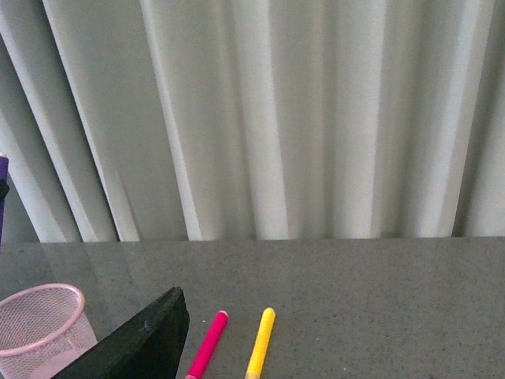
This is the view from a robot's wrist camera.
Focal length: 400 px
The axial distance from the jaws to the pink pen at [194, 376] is 0.196 m.
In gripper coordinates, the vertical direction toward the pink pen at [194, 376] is down.
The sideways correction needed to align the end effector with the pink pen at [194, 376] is 0.131 m to the left.
